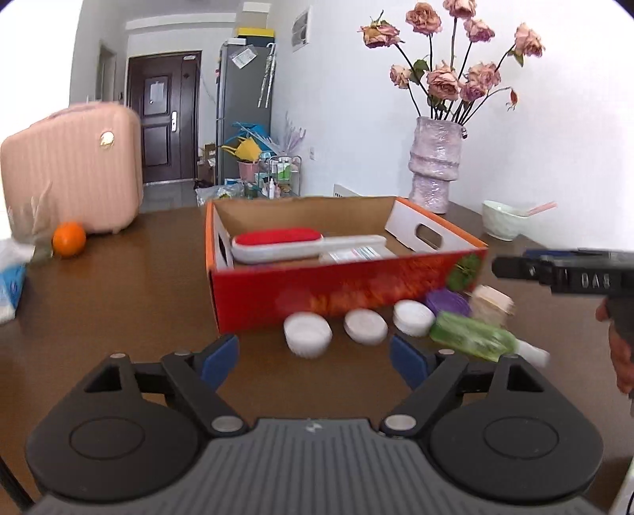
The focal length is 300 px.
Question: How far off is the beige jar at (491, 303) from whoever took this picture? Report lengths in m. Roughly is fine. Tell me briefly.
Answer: Somewhere near 0.28 m.

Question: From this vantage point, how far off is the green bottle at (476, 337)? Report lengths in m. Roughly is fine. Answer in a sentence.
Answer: Its depth is about 0.25 m.

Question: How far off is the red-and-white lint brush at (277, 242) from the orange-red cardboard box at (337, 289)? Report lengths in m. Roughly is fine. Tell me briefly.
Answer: Straight line: 0.15 m.

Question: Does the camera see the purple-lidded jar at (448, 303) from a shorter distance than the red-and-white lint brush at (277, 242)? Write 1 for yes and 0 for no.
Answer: 1

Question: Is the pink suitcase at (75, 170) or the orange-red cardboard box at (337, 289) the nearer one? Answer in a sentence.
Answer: That's the orange-red cardboard box.

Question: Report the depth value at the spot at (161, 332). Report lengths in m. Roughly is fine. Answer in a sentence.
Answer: I'd estimate 0.26 m.

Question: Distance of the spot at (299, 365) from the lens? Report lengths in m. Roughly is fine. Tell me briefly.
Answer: 0.24 m, roughly.

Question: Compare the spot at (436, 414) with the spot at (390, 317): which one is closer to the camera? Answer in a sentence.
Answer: The spot at (436, 414) sits closer.

